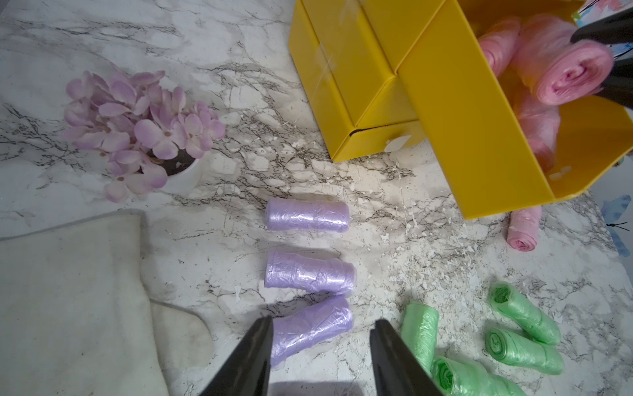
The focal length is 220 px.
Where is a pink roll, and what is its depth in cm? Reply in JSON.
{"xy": [522, 238], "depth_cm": 36.5}
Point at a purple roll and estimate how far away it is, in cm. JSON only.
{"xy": [324, 319], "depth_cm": 23.1}
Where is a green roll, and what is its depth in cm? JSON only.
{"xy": [506, 299], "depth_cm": 32.1}
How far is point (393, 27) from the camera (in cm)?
18.3
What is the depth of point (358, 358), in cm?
25.6
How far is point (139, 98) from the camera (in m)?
0.161
